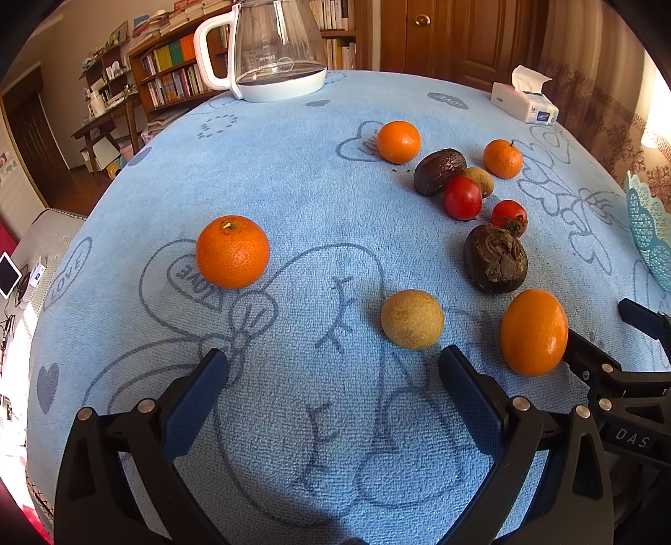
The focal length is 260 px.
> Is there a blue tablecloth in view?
yes
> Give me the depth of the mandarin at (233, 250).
~11.4 cm
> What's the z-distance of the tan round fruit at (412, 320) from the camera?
~10.0 cm
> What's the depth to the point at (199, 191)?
~18.2 cm
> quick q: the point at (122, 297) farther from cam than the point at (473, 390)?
yes
